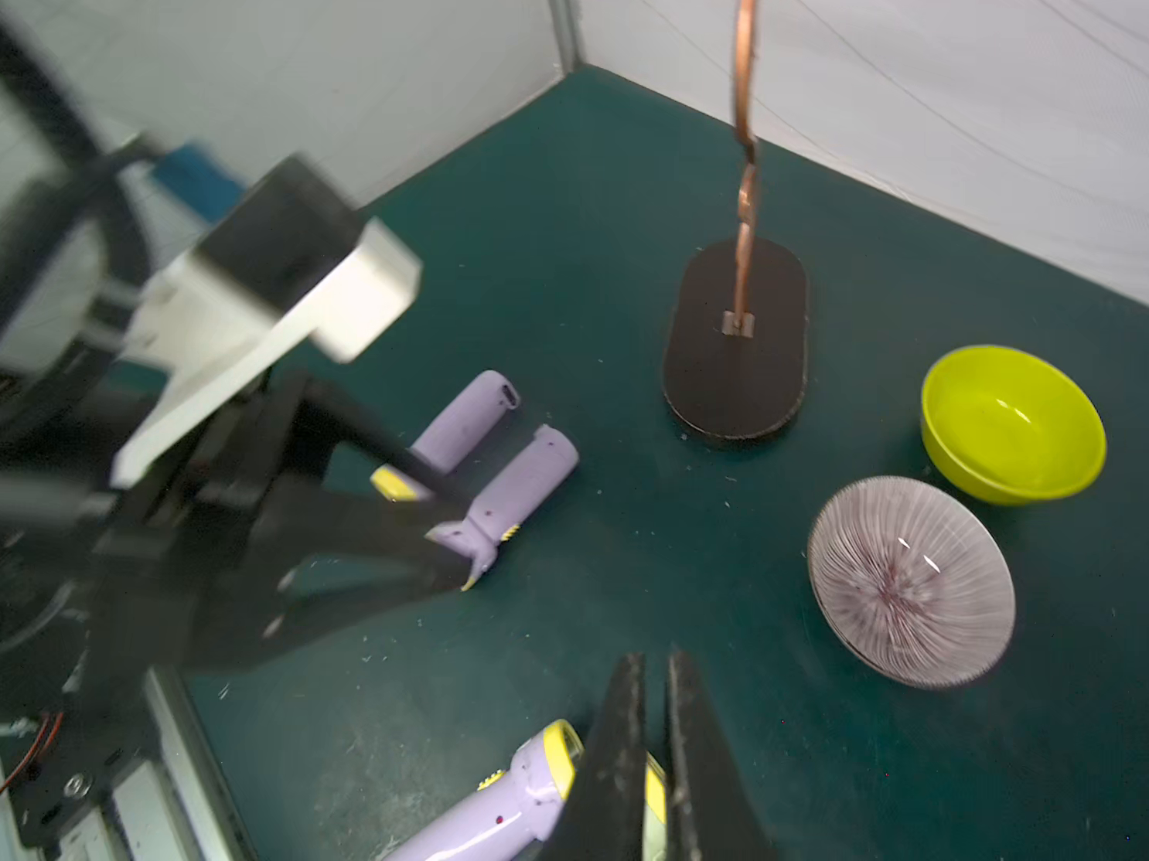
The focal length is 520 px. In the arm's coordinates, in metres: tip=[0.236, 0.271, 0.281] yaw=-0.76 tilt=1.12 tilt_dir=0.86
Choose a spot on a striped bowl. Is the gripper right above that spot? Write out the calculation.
Striped bowl: pixel (912, 580)
Where the gripper would land: (688, 774)
Offset right in the image ≈ 0.152 m
Offset up in the image ≈ 0.099 m
Image right, in the arm's axes = (cos(yaw), sin(yaw)) = (cos(-0.76), sin(-0.76)) = (0.725, -0.689)
Image up, in the arm's axes = (-sin(yaw), cos(yaw)) = (0.689, 0.725)
Move = offset right × image right + offset up × image up = 0.152 × (0.725, -0.689) + 0.099 × (0.689, 0.725) = (0.178, -0.033) m
Goal = tip + move = (0.236, 0.271) + (0.178, -0.033) = (0.414, 0.238) m
Length of the move = √(0.178² + (-0.033)²) = 0.181 m
Lined up (within 0.02 m)? 0.181 ≥ 0.02, so no
